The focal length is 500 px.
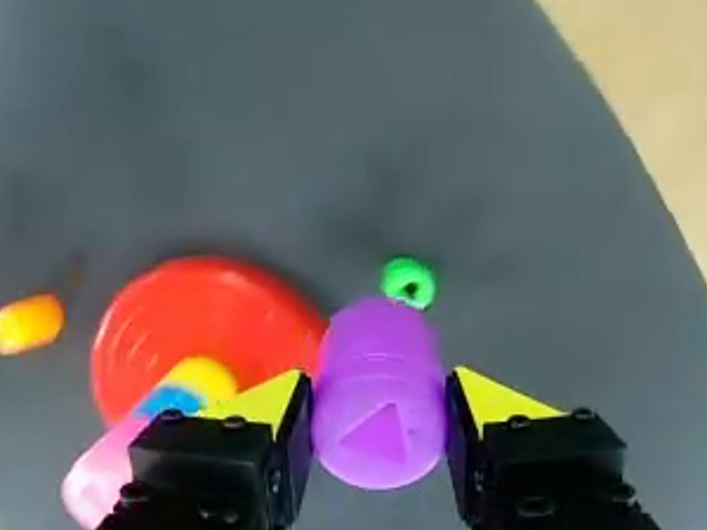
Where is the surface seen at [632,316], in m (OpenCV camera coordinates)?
(0.201, 0.043, 0.322)

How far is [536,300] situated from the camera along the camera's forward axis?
1.059 ft

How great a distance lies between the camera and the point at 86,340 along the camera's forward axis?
1.101 feet

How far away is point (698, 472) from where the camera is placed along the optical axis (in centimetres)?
33.4

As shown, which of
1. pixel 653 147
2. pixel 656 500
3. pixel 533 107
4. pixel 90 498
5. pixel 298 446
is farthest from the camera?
pixel 653 147

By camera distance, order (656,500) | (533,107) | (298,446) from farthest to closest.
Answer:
(656,500) → (533,107) → (298,446)

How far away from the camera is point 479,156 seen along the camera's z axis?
31.4cm

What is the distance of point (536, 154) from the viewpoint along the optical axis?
0.312 metres

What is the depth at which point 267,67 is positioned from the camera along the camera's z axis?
312 millimetres

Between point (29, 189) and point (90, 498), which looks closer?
point (90, 498)

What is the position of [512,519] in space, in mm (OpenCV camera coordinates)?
(23, 40, 67)

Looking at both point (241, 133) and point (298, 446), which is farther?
point (241, 133)

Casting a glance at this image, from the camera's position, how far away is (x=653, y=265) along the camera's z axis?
1.041 feet

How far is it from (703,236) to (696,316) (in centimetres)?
94.6

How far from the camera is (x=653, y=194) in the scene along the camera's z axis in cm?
31.2

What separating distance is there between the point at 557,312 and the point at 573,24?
38.03 inches

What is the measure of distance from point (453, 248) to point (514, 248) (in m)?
0.042

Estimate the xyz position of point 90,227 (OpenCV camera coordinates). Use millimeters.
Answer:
(-192, -22, 327)

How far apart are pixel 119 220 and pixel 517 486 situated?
0.325 metres

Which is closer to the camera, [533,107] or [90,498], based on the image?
[90,498]

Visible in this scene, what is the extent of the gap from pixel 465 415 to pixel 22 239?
370 mm

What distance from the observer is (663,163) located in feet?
3.339

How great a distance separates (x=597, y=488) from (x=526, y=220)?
0.879 feet
